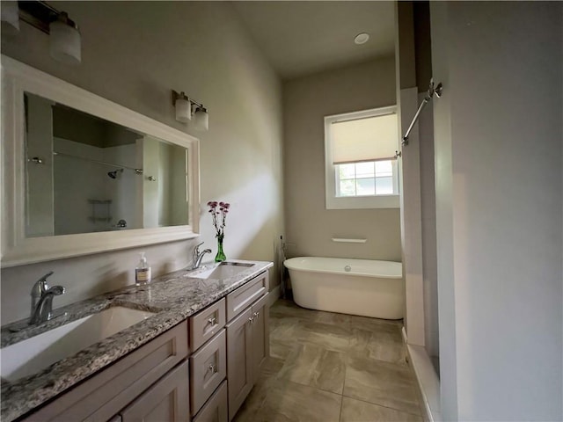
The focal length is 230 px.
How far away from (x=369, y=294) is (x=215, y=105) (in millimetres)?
2498

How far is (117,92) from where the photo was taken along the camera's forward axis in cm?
121

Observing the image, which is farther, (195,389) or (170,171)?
(170,171)

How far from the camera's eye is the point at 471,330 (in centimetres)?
83

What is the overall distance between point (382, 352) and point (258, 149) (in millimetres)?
2432

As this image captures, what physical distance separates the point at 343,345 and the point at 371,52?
343cm

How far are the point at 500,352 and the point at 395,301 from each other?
5.75ft

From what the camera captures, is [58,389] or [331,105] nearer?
[58,389]

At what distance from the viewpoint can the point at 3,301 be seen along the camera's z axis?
0.79 meters

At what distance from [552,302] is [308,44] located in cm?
313

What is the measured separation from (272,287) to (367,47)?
3.30 meters

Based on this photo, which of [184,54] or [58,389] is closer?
[58,389]

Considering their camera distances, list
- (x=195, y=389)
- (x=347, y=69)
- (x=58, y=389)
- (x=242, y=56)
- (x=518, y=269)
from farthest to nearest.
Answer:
1. (x=347, y=69)
2. (x=242, y=56)
3. (x=195, y=389)
4. (x=518, y=269)
5. (x=58, y=389)

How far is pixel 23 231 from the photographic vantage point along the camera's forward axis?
84 centimetres

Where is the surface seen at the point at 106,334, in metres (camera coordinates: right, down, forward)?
(-0.74, 0.52, 0.96)

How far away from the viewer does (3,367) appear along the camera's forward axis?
0.67 meters

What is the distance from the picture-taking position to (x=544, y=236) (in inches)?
30.1

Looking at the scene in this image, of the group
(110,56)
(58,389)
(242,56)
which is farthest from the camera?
(242,56)

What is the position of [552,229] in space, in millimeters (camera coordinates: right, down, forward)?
(913, 61, 760)

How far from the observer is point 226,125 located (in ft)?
7.08

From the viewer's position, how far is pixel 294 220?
3520 mm

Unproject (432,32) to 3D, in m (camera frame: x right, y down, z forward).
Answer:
(0.69, -0.82, 1.04)

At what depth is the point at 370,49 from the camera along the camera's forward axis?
2.86 meters
